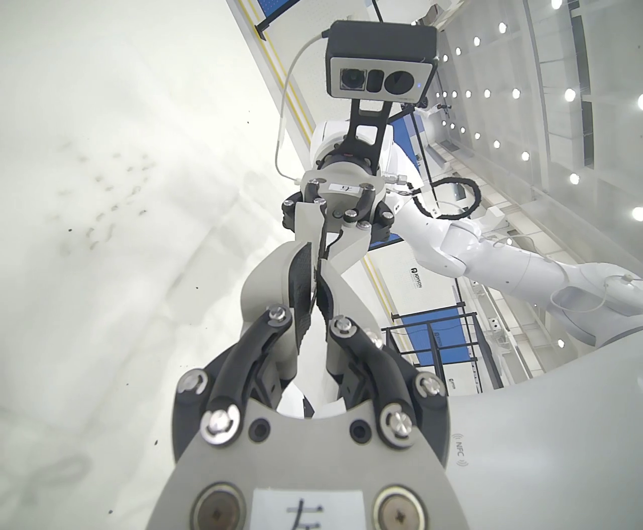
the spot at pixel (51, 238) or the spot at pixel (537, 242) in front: spot at pixel (51, 238)
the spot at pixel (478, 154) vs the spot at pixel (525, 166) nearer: spot at pixel (525, 166)
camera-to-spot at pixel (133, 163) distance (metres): 0.21
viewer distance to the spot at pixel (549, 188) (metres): 4.31
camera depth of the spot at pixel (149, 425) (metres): 0.18
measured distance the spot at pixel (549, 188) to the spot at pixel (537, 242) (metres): 1.06
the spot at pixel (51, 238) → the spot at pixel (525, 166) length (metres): 6.75
